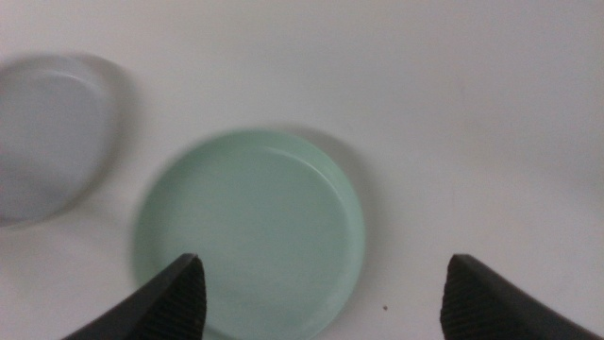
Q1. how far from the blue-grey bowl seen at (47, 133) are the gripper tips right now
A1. 398 millimeters

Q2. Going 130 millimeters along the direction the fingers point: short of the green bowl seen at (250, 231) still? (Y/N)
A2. Y

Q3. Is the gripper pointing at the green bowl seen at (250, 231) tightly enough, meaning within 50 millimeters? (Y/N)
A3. N

